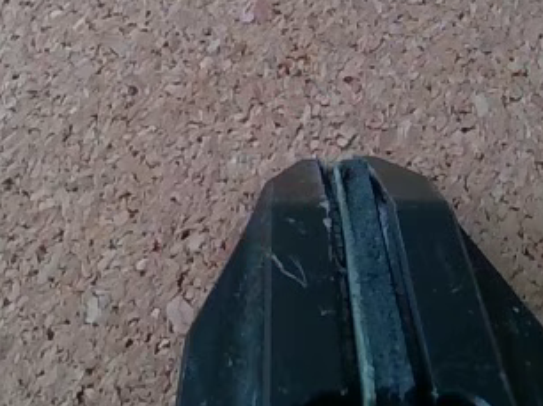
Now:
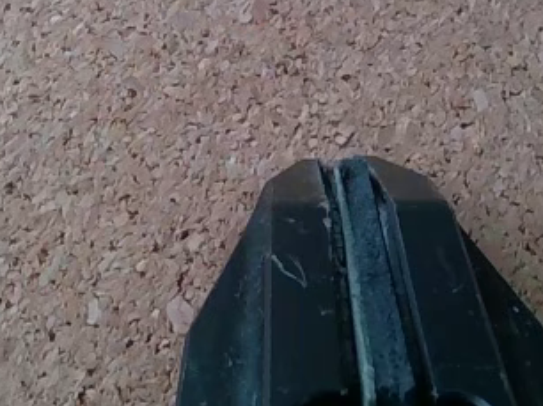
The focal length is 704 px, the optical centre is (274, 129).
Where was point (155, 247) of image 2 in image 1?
[155, 246]
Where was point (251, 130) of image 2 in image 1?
[252, 130]
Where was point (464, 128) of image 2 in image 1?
[464, 132]
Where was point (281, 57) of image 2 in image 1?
[283, 58]
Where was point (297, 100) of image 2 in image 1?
[299, 101]
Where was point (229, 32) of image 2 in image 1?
[232, 32]
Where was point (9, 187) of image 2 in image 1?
[8, 183]
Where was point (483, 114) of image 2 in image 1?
[484, 119]
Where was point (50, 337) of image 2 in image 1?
[48, 336]
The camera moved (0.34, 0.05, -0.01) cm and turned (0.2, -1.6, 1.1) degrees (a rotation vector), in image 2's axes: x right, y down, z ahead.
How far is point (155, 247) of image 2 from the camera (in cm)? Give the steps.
In image 1: (155, 246)
Lens distortion: small
Without the rotation = (155, 246) rotated by (-0.2, 1.6, -1.1) degrees = (177, 250)
Parallax in x = 177 - 155 = 22 px
Pixels from centre = 177 - 274 = -97 px
Depth = (focal length * move right - pixels from centre * move ahead) / parallax = (704 * 0.34 - (-97) * (-0.01)) / 22 = (239.36 - 0.97) / 22 = 238.39 / 22 = 10.8 cm
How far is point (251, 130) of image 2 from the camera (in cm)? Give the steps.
In image 1: (252, 130)
Lens distortion: small
Without the rotation = (252, 130) rotated by (-0.2, 1.6, -1.1) degrees = (272, 133)
Parallax in x = 272 - 251 = 21 px
Pixels from centre = 272 - 274 = -2 px
Depth = (focal length * move right - pixels from centre * move ahead) / parallax = (704 * 0.34 - (-2) * (-0.01)) / 21 = (239.36 - 0.02) / 21 = 239.34 / 21 = 11.4 cm
